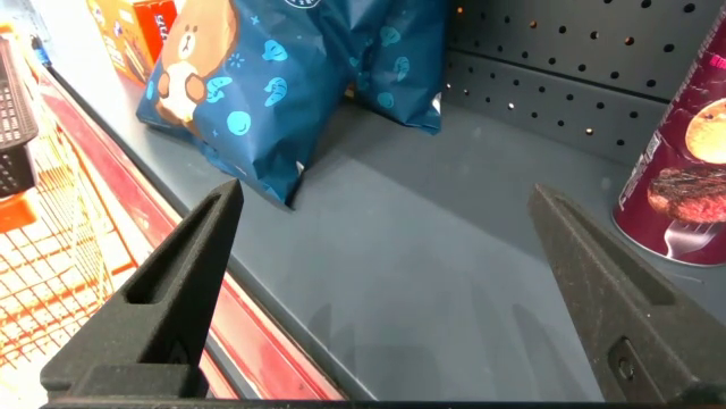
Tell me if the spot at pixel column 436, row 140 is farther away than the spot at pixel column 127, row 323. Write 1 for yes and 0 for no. 1
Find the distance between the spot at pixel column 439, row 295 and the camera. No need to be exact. 20 cm
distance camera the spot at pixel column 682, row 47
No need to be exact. 25 cm
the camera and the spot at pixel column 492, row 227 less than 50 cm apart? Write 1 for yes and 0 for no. 1
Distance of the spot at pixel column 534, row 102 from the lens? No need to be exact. 32 cm
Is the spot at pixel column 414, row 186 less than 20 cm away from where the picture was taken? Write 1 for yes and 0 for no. 0
